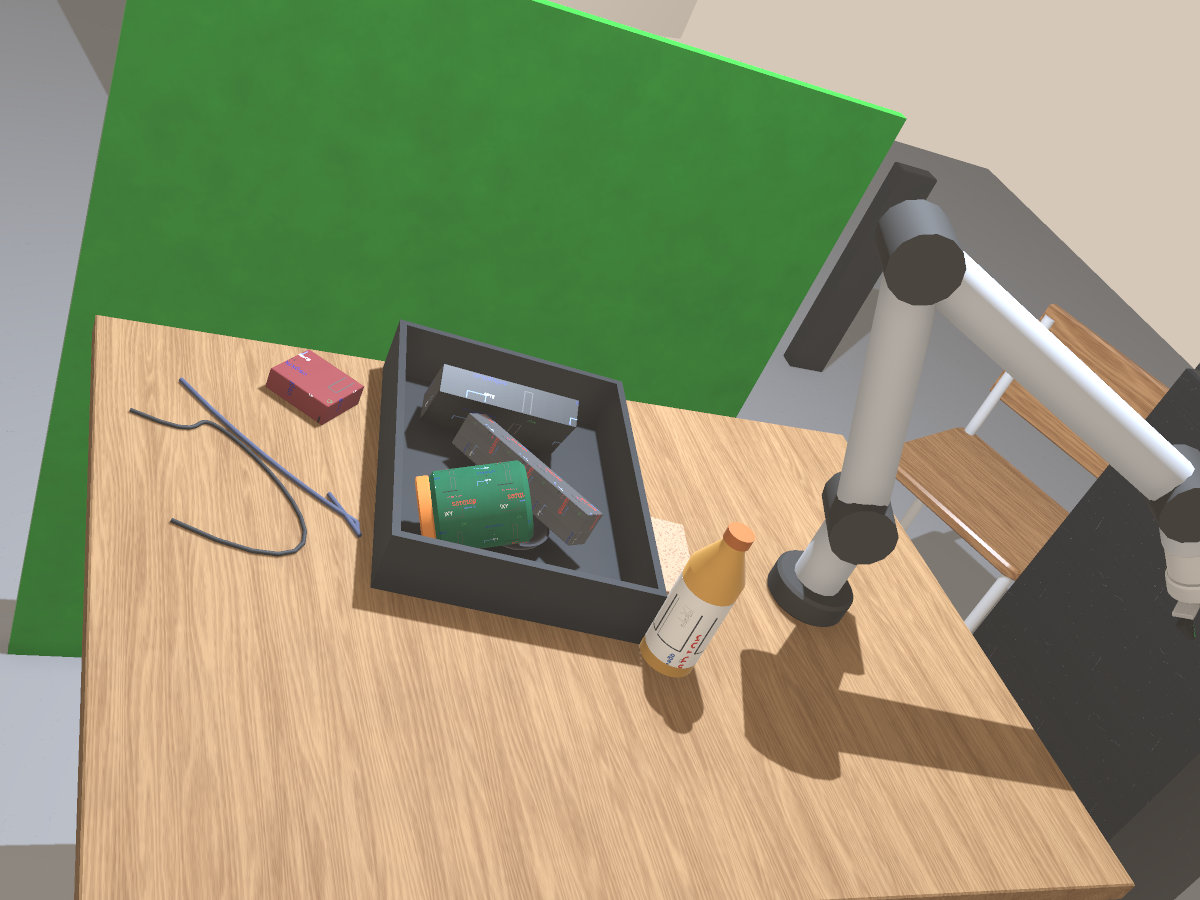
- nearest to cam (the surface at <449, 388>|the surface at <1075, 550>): surface at <449, 388>
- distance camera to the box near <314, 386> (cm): 143
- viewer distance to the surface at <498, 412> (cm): 147
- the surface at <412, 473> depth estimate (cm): 142
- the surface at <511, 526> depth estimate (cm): 128
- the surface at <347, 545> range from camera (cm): 129
